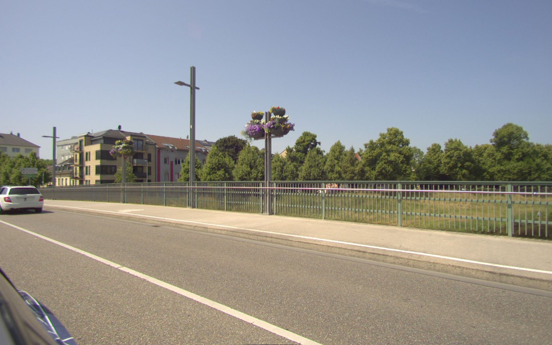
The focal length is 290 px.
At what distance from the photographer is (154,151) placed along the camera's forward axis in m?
60.4

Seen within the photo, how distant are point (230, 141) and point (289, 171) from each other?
50.0 feet

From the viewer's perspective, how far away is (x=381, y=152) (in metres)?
68.2

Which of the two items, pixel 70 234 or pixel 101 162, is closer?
pixel 70 234

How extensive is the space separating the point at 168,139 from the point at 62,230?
6300 cm

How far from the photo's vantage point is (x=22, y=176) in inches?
1605

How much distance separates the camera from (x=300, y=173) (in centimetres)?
5909

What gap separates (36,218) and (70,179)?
172 feet

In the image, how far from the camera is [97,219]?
41.8ft

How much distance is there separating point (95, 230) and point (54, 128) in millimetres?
25308

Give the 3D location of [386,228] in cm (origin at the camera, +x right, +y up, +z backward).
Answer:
(1704, -828, -4253)

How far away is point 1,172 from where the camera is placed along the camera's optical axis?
51.3 m

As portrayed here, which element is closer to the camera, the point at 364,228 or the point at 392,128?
the point at 364,228

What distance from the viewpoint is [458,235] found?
130ft

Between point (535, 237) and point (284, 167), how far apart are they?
159ft

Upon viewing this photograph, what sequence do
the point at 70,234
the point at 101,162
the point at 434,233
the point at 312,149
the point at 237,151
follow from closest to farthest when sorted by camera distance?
the point at 70,234 < the point at 434,233 < the point at 101,162 < the point at 237,151 < the point at 312,149

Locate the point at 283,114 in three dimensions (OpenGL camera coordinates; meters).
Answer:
(0.44, 2.10, -10.94)

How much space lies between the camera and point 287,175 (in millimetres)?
53217

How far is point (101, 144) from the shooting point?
5450cm

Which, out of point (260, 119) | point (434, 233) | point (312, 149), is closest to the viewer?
point (260, 119)

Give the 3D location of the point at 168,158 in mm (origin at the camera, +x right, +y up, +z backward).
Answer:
(-22642, 2719, -62629)

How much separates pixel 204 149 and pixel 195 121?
59845 mm

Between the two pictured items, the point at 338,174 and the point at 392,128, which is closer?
the point at 338,174
